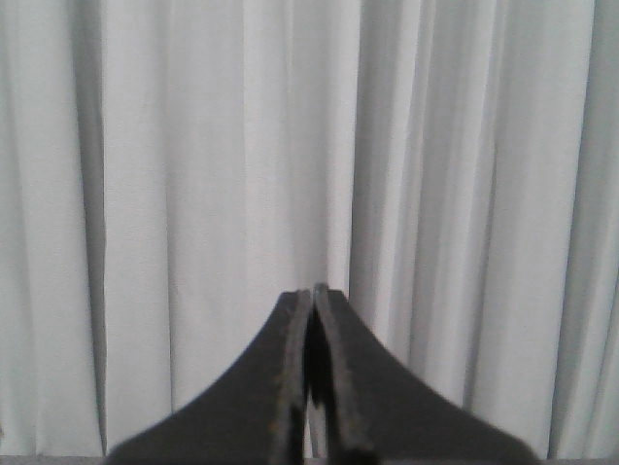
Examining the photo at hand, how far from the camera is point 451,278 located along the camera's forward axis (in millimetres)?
683

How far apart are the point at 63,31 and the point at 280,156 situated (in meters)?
0.301

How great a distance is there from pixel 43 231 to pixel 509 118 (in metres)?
0.647

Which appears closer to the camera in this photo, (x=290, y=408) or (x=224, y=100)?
(x=290, y=408)

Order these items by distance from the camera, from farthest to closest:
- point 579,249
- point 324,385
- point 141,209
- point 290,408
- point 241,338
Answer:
point 579,249
point 241,338
point 141,209
point 324,385
point 290,408

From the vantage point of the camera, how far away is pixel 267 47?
1.935 feet

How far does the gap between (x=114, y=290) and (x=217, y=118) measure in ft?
0.851

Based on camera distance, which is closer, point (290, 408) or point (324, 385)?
point (290, 408)

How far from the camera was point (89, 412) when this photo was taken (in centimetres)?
64.9

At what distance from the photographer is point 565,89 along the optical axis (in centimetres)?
65.7

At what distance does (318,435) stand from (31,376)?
26.59 inches

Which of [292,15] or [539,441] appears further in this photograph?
[539,441]

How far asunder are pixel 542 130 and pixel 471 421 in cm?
70.5

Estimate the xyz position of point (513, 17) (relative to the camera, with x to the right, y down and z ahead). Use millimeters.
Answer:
(286, -301, 659)

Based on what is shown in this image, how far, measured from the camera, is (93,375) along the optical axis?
0.647 m

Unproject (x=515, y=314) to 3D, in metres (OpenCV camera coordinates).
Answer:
(0.304, 0.121, 0.714)

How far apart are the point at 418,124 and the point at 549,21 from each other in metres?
0.234

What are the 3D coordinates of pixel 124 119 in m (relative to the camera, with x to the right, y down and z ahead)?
(-0.228, -0.140, 0.587)

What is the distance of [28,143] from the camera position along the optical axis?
58.2 cm

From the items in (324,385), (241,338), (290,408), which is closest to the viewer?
(290,408)

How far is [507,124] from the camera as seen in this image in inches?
27.05

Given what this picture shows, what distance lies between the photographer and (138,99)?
585mm

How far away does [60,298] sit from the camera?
2.027 feet
